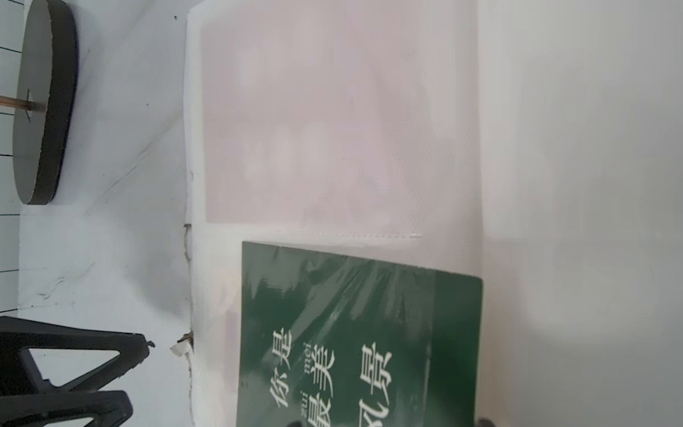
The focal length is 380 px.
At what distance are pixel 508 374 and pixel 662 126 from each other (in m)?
0.076

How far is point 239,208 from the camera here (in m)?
0.208

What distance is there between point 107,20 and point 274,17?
25.0cm

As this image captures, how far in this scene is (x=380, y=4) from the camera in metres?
0.142

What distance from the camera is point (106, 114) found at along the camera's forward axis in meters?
0.363

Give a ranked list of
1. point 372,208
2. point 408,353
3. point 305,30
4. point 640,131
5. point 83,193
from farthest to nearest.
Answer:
1. point 83,193
2. point 305,30
3. point 372,208
4. point 408,353
5. point 640,131

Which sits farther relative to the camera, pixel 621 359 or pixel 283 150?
pixel 283 150

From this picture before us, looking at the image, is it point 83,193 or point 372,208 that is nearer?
point 372,208

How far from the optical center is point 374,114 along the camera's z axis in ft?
0.471

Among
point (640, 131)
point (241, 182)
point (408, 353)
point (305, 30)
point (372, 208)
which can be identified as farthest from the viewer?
point (241, 182)

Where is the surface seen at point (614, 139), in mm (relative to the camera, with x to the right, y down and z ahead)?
(70, -18, 91)

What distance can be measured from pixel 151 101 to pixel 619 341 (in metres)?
0.314

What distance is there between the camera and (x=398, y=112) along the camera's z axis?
0.136 m

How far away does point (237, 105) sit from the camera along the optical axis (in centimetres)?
21.0

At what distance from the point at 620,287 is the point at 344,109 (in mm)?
111

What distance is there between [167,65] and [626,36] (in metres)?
0.274

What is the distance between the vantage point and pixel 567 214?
98mm

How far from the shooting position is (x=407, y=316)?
11.6 centimetres

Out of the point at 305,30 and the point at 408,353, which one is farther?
the point at 305,30

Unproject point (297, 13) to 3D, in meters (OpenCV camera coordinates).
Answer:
(-0.019, -0.083, 0.177)

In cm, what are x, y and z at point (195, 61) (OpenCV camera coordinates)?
(-8.7, -8.6, 24.7)

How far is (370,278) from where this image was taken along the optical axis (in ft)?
0.431

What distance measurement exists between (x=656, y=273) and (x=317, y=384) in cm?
11.7
